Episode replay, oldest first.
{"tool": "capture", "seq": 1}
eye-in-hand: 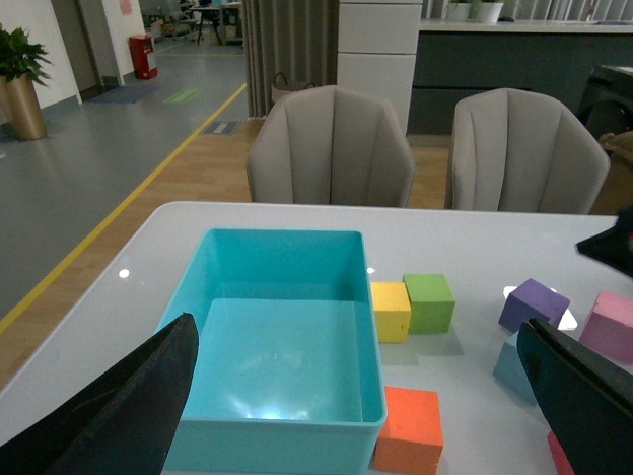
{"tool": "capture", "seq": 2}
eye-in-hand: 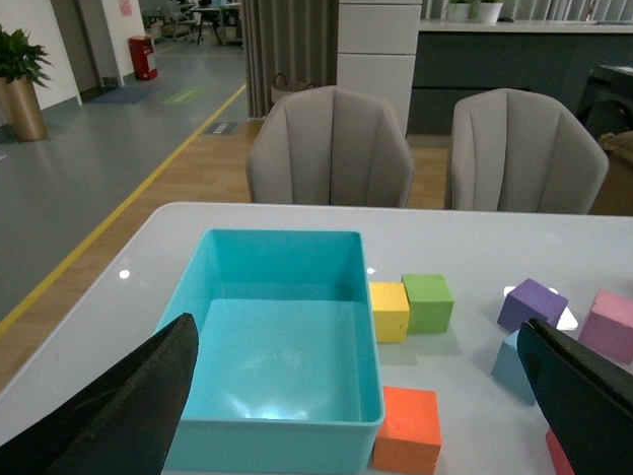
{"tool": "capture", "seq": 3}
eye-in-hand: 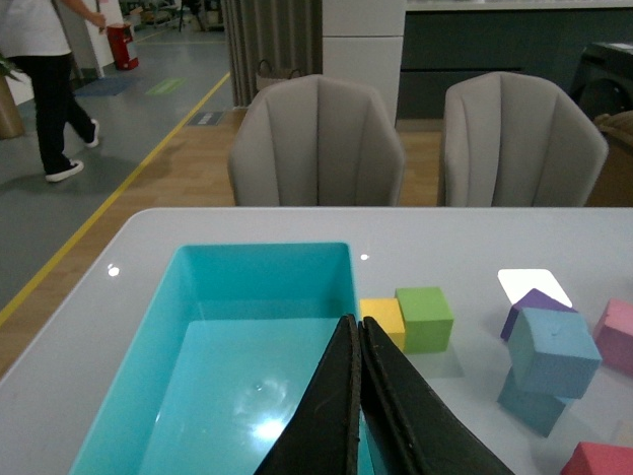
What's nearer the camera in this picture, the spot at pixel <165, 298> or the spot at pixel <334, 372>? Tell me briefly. It's the spot at pixel <334, 372>.
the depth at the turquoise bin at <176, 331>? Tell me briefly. 0.529 m.
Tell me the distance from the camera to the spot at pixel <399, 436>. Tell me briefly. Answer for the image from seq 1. 0.377 m from the camera.
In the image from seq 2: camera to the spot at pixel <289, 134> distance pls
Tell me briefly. The depth is 0.991 m.
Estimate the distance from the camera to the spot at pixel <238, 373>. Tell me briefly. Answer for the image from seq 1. Approximately 0.515 m.
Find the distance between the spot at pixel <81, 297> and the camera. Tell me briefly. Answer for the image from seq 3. 0.641 m, roughly.
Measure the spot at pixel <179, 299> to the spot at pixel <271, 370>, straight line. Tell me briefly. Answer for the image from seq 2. My estimate is 0.148 m.
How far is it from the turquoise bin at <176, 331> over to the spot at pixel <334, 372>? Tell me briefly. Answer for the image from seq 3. I get 0.499 m.
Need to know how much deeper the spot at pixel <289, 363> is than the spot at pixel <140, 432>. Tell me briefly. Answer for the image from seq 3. About 0.106 m further away.
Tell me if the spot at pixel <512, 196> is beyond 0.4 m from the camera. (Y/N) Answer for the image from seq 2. Y
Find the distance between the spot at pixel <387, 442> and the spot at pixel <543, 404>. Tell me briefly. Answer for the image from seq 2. About 0.331 m.
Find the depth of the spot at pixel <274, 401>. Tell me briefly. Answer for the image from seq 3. 0.472 m from the camera.
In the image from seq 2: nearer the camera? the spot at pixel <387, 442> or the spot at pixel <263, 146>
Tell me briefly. The spot at pixel <387, 442>, I think.
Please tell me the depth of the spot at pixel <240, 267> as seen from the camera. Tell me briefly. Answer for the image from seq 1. It's roughly 0.648 m from the lens.
